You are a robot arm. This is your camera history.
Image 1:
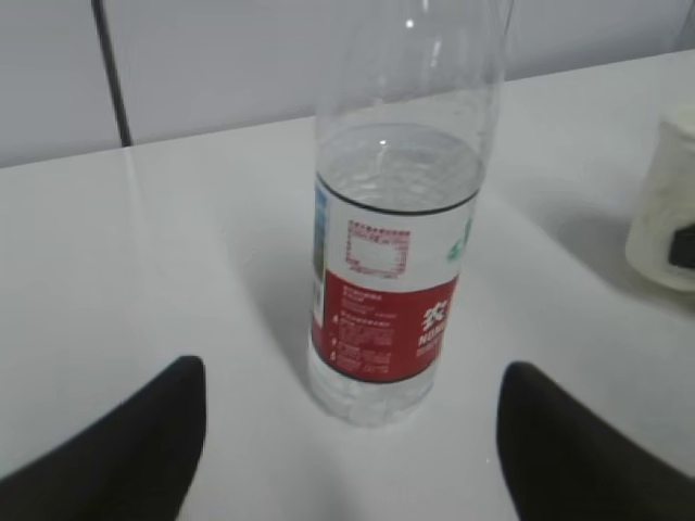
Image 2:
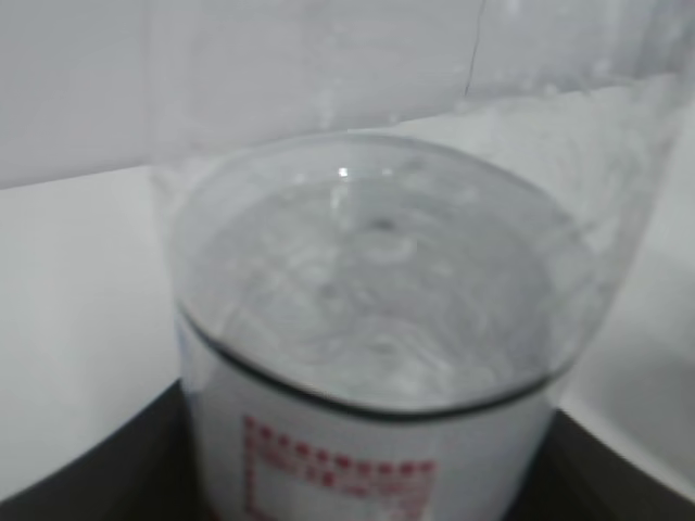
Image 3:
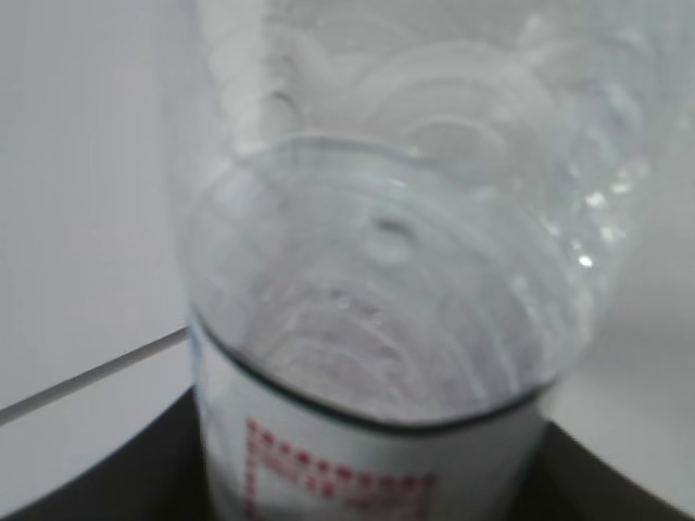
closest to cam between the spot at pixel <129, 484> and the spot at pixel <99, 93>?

The spot at pixel <129, 484>

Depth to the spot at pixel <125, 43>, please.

0.320 meters

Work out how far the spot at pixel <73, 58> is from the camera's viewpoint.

0.302 meters

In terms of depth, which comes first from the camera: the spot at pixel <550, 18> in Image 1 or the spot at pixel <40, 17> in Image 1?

The spot at pixel <40, 17> in Image 1

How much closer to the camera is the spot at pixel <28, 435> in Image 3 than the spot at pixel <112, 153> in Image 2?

0.064 meters

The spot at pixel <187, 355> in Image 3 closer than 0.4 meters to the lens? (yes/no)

Yes

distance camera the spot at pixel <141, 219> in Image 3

0.320 meters

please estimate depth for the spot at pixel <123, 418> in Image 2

0.184 meters

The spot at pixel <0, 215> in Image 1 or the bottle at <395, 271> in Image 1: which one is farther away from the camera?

The spot at pixel <0, 215> in Image 1

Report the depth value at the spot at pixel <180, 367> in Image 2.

0.207 meters

